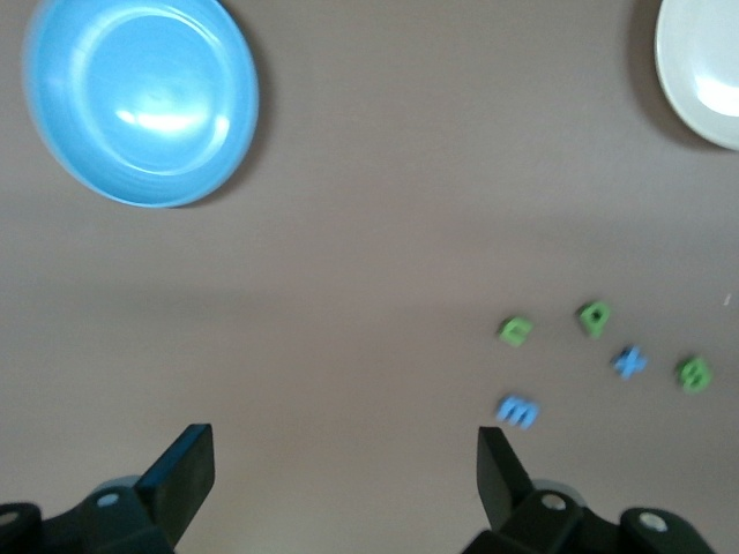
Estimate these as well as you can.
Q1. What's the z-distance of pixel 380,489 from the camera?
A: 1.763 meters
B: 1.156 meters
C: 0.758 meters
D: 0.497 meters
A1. D: 0.497 meters

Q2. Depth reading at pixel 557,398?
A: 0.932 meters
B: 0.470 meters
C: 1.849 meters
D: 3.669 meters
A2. B: 0.470 meters

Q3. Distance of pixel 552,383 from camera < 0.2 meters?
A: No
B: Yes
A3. A: No

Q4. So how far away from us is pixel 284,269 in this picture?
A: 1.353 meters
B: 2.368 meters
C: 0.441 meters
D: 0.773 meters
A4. C: 0.441 meters

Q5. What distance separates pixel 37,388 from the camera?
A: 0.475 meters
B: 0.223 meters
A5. A: 0.475 meters

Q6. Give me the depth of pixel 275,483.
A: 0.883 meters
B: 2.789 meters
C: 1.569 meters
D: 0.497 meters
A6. D: 0.497 meters

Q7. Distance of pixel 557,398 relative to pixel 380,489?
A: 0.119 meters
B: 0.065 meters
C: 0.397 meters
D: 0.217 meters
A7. D: 0.217 meters

